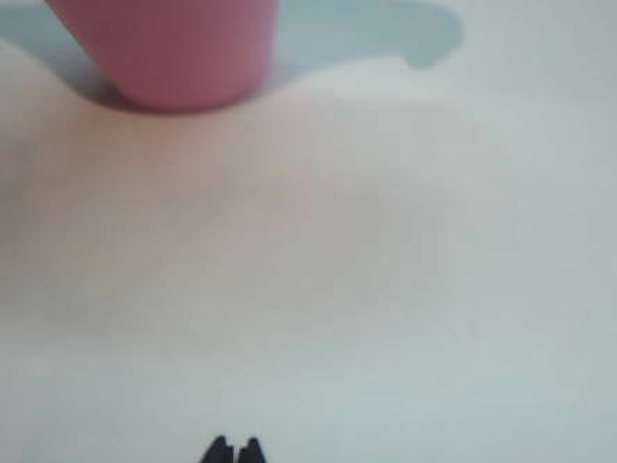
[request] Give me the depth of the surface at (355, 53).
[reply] It's roughly 320 mm from the lens.
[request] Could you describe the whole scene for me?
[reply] A pink, tapered object that looks like the lower part of a cup stands on a pale, mostly bare surface, casting a bluish-grey shadow behind it. Two small dark tips, probably the gripper's, poke in at the bottom edge. The picture is rather blurry, with soft warm shading across the surface.
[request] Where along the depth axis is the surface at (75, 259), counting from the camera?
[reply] About 249 mm from the camera.
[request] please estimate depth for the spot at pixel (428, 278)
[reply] I'd estimate 219 mm.
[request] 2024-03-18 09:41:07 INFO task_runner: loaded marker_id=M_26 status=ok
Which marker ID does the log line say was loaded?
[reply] M_26
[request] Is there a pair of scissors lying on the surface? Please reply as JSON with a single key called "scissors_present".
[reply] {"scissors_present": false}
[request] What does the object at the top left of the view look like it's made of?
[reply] It looks like smooth, matte plastic, though the blur makes it hard to be certain.
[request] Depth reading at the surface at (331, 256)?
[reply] 232 mm from the camera.
